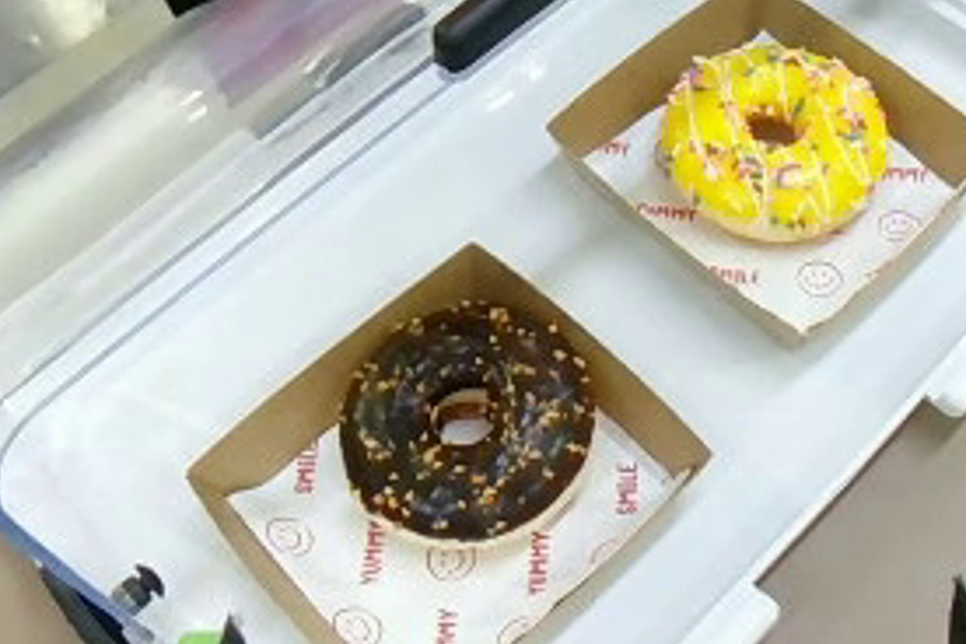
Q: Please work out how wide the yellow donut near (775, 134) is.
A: ~0.094 metres.
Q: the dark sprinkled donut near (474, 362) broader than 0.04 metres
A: Yep.
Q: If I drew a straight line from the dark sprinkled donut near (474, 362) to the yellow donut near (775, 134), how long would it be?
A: ~0.160 metres.
